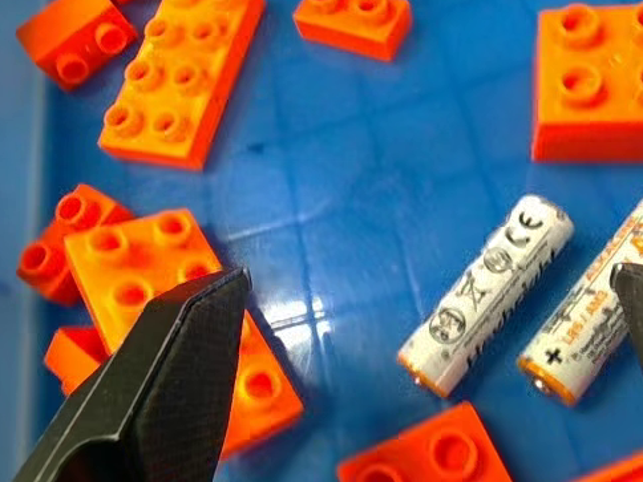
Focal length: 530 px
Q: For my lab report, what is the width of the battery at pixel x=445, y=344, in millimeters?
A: About 14 mm.
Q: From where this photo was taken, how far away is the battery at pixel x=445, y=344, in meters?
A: About 0.116 m.
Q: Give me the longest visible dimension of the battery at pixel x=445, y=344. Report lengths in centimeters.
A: About 5.1 cm.
